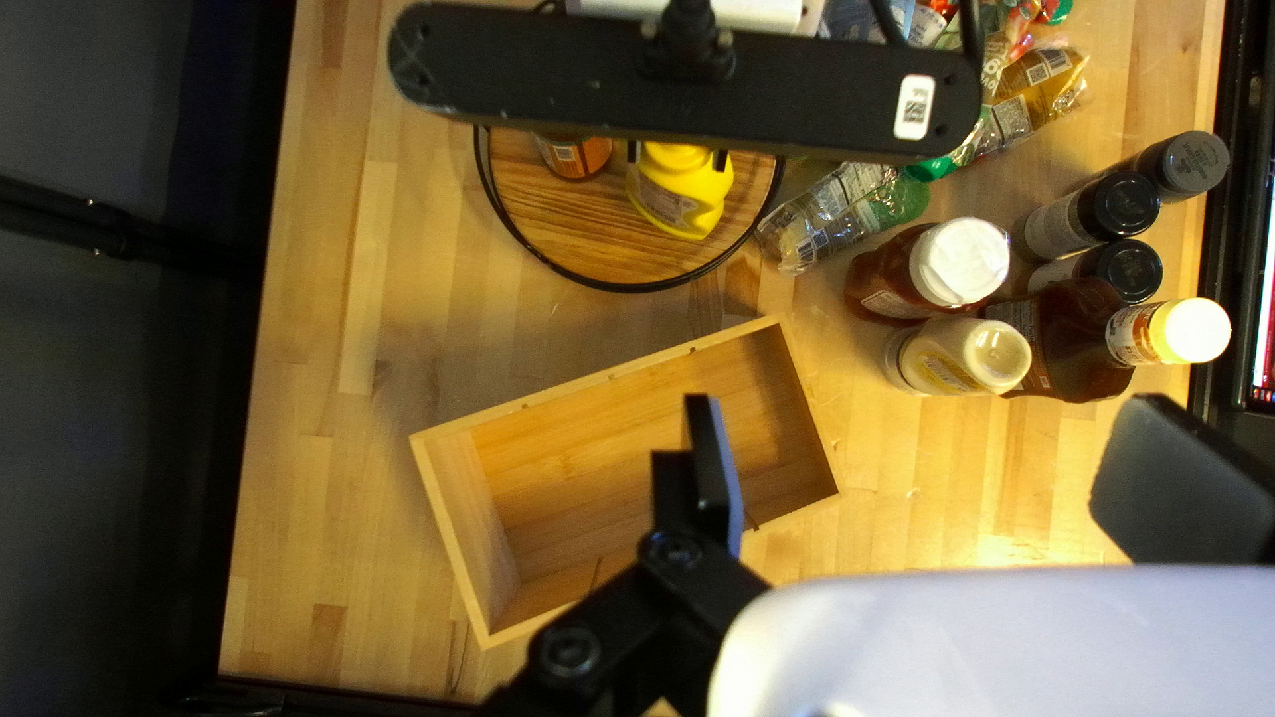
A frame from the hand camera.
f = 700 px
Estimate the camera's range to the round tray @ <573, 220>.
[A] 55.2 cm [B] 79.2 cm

[A]

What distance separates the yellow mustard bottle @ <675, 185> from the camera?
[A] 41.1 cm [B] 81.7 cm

[A]

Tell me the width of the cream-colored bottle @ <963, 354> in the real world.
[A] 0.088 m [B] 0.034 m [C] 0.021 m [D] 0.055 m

[D]

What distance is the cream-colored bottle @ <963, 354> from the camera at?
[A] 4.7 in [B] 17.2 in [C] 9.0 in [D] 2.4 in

[B]

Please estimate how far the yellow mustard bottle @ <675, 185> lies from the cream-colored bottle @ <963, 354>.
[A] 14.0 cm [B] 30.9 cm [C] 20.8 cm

[C]

